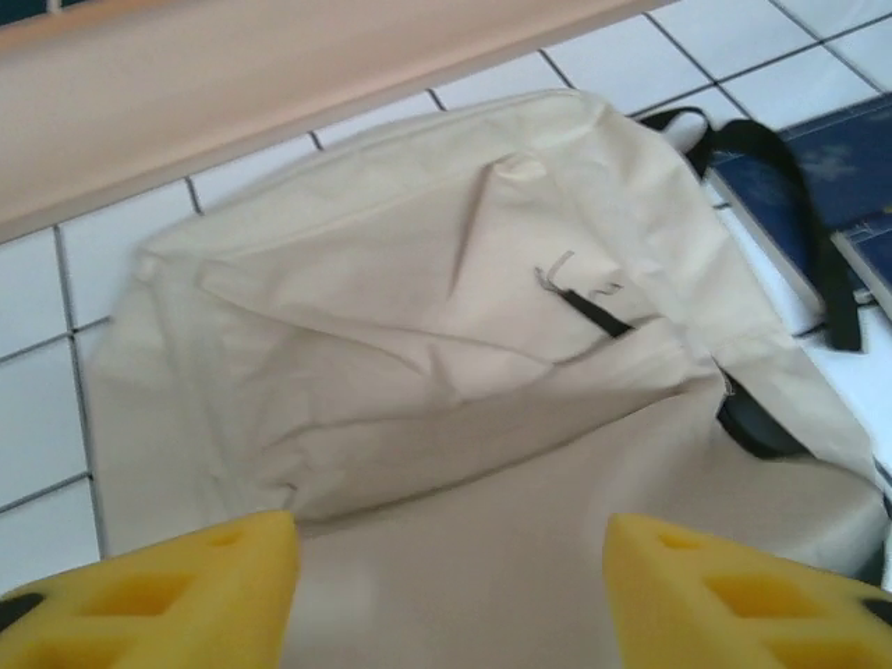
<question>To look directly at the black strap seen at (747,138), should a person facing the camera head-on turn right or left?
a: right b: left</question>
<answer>b</answer>
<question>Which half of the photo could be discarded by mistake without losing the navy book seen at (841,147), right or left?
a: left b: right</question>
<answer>a</answer>
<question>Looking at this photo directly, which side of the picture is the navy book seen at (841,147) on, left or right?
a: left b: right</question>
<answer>b</answer>
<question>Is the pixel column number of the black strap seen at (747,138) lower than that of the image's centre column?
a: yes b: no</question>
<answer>b</answer>
